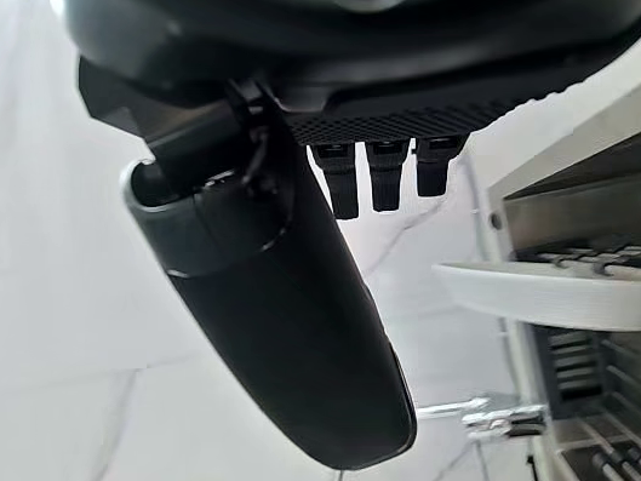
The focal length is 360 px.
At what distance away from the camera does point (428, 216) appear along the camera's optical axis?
58.0 cm

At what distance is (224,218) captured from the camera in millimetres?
64

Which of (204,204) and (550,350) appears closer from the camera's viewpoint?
(204,204)

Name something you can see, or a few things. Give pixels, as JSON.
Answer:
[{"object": "plate", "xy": [565, 295]}]

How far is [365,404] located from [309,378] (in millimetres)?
16

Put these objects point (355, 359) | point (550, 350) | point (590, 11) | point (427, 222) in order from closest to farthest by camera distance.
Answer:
point (590, 11), point (355, 359), point (550, 350), point (427, 222)

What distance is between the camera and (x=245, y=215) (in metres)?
0.064

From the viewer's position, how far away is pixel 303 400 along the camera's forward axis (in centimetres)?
8.3

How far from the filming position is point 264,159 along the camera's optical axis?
6.5cm

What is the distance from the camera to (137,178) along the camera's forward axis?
0.223 feet

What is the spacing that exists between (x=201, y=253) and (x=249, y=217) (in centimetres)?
1.1

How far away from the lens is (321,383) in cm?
8.1

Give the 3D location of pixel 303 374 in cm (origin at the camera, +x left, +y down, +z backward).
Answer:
(0.4, 2.9, -8.0)

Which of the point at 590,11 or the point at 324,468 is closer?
the point at 590,11

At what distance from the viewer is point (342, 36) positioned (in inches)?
1.95

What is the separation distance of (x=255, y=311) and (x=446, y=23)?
5.8cm

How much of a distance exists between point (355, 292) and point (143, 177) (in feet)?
0.155

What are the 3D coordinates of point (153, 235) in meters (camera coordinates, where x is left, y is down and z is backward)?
(0.029, -0.001, -0.066)
